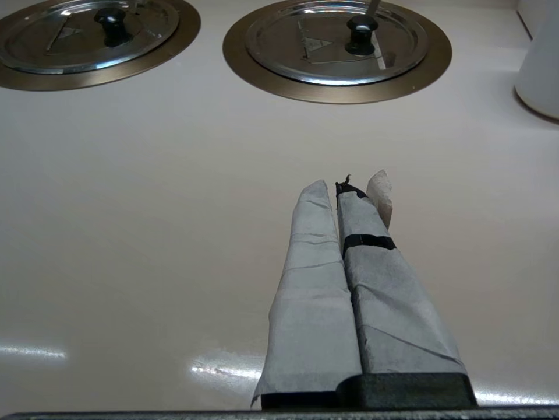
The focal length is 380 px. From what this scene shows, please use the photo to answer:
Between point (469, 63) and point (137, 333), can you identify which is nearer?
point (137, 333)

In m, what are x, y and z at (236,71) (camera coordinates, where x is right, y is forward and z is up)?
(-0.051, 0.461, 0.168)

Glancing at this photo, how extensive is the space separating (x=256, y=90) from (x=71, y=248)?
253 millimetres

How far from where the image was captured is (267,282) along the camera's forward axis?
0.28m

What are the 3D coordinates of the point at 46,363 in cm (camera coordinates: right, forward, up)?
(-15.1, 25.2, -10.0)

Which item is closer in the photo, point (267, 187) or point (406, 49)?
point (267, 187)

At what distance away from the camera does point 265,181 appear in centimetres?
34.3

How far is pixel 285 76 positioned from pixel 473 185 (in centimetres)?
25.0

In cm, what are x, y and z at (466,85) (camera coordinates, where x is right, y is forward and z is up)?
(21.9, 42.2, 14.5)

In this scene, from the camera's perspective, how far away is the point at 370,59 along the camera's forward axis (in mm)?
460

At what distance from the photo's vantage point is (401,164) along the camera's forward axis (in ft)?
1.14

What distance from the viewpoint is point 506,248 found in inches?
11.08

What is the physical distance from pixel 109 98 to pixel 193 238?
0.23 metres

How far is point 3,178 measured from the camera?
1.200 feet

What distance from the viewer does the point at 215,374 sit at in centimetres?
24.0

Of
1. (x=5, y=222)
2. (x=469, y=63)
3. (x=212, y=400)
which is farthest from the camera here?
(x=469, y=63)

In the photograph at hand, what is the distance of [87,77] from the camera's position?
46.4cm

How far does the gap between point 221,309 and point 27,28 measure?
1.725 feet

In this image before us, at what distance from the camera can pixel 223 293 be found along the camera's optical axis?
0.28m

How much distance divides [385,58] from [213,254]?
33.2 centimetres

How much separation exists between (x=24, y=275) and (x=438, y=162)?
1.182ft

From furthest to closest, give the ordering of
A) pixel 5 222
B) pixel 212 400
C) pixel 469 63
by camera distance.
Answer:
1. pixel 469 63
2. pixel 5 222
3. pixel 212 400

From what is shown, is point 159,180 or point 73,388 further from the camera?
point 159,180
